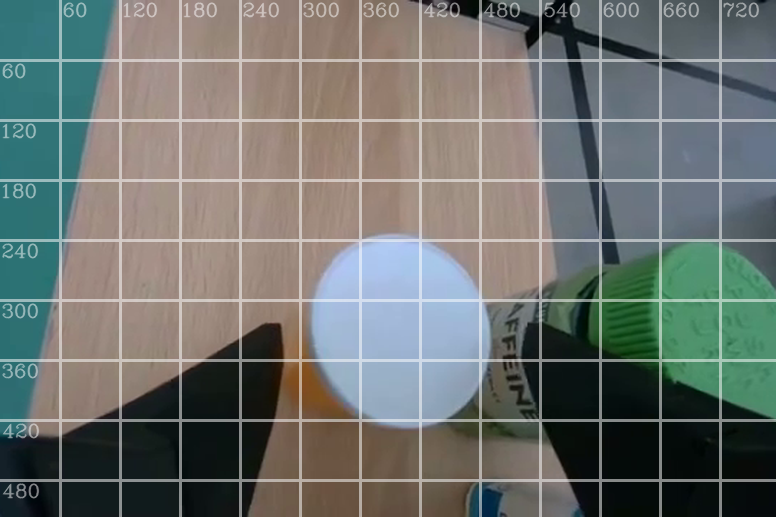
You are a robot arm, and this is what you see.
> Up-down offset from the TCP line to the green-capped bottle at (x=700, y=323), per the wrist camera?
1.1cm up.
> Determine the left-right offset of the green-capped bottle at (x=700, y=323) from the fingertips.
5.9cm to the right.
